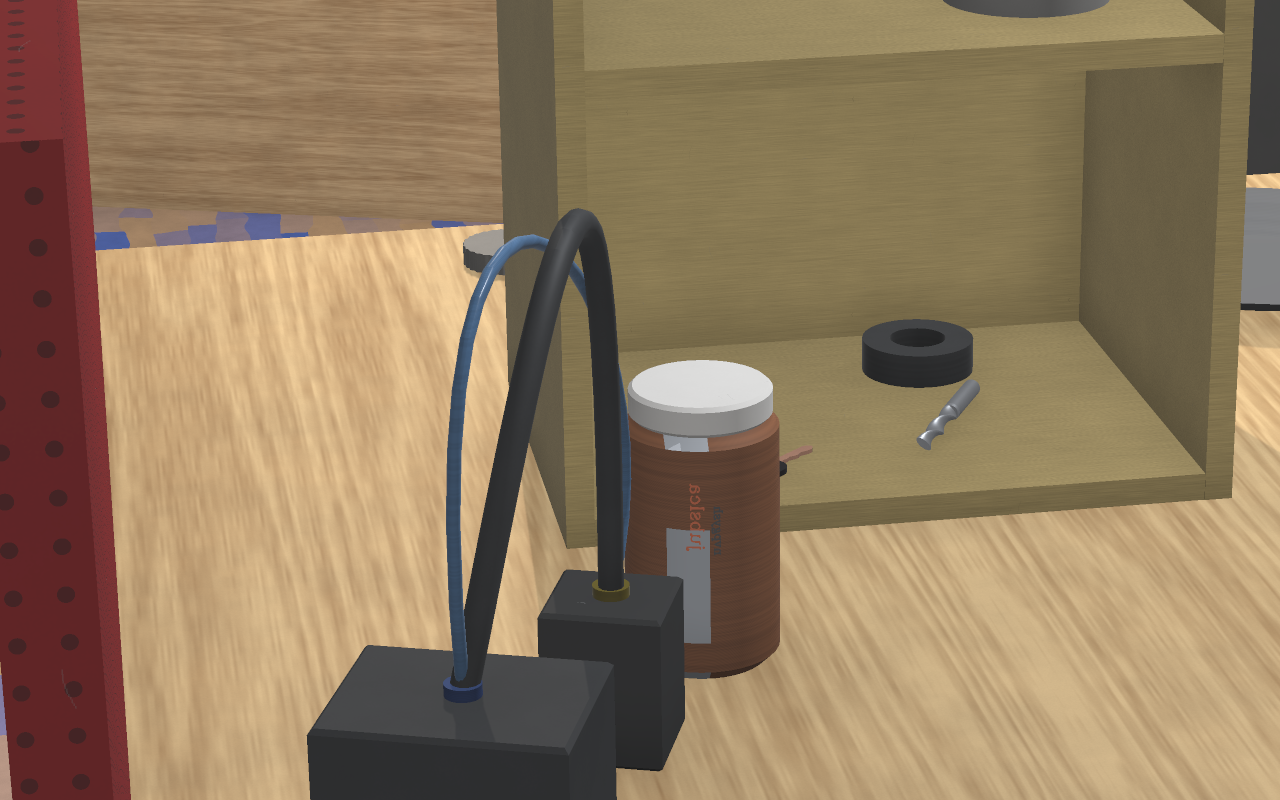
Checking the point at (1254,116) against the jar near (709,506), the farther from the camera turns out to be the point at (1254,116).
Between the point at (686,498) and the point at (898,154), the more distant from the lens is the point at (898,154).
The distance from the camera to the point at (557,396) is 1.84 m.
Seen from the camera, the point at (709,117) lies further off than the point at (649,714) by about 0.45 m.
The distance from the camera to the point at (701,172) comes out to 2.05 m.
